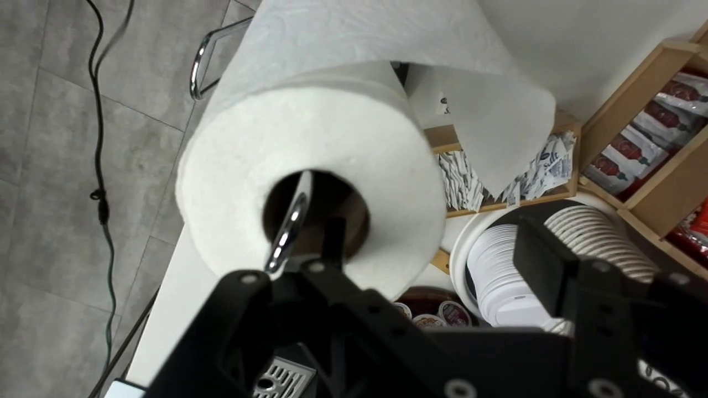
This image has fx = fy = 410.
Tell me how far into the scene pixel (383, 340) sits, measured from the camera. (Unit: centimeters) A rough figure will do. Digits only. 8
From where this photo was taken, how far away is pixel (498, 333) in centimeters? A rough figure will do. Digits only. 10
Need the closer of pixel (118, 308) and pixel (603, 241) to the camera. pixel (603, 241)
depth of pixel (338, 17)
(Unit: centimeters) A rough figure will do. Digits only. 17
